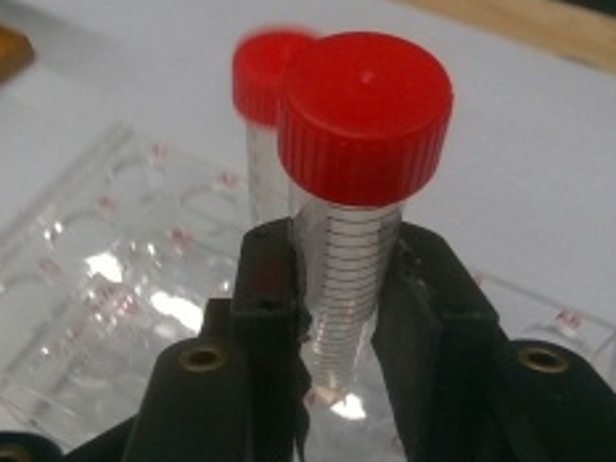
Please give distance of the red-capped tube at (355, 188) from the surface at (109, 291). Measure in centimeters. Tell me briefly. Looks like 18.5 centimetres.
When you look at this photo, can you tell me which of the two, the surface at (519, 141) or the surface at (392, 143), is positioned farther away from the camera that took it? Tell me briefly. The surface at (519, 141), I'd say.
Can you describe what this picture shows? A dark gripper holds a clear plastic tube with a red screw cap, with a similar tube and a clear plastic rack with round holes behind it on a pale surface.
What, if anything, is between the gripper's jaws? A clear tube with a red cap
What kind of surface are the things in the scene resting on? They are on a plain, pale whitish-grey surface.
